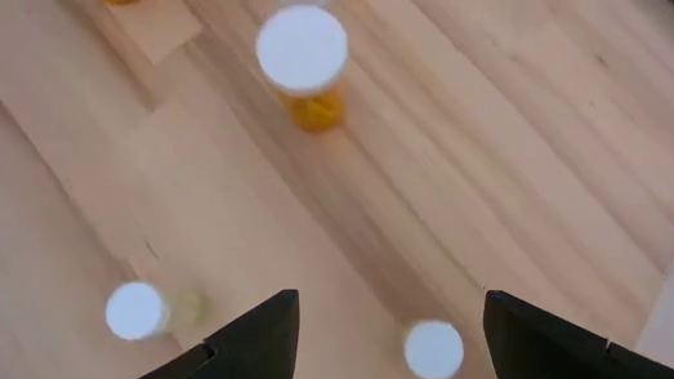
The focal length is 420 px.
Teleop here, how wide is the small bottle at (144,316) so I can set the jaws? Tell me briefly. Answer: 2.2 cm wide.
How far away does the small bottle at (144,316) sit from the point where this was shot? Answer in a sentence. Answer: I'd say 19.5 cm.
